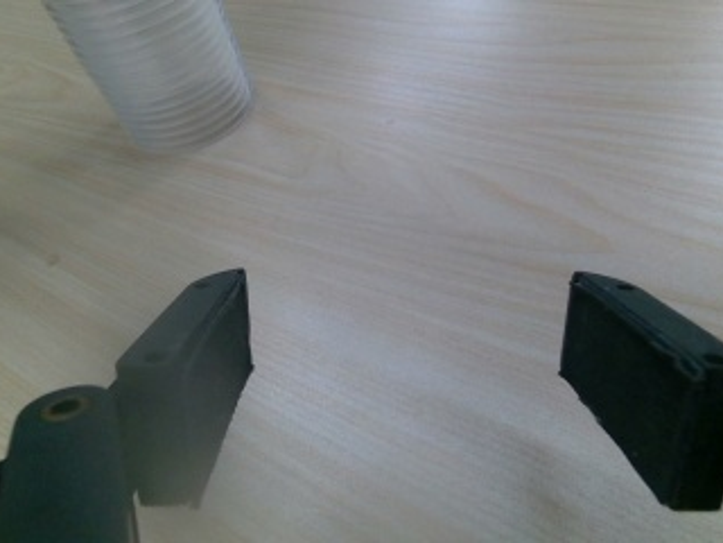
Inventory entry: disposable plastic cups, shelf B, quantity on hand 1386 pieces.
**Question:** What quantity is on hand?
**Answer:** The entry lists 1386 pieces on hand.

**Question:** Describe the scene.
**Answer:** Two dark gripper fingers reach in from the lower left and right over a pale wood-grain surface. A translucent, ribbed plastic cup is partly visible at the upper left. The surface between the fingers is empty.

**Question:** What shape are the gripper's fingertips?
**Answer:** Blocky, with flat faces

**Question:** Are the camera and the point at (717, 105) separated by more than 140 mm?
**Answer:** Yes

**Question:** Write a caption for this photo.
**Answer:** An open dark gripper hovers over a light wooden surface with a clear ribbed cup nearby.

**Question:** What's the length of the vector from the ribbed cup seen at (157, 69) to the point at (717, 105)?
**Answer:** 234 mm

